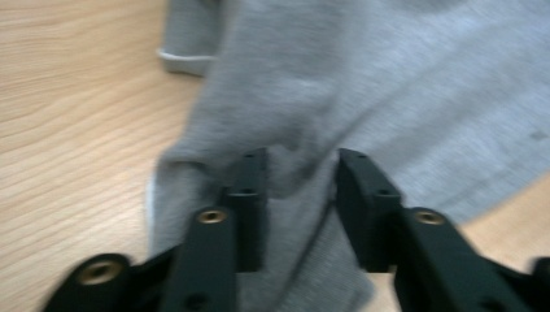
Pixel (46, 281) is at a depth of 109 mm.
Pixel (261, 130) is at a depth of 118 mm.
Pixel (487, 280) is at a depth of 49 mm.
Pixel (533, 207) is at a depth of 139 mm.
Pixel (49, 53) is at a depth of 163 mm.
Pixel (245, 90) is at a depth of 115 mm.
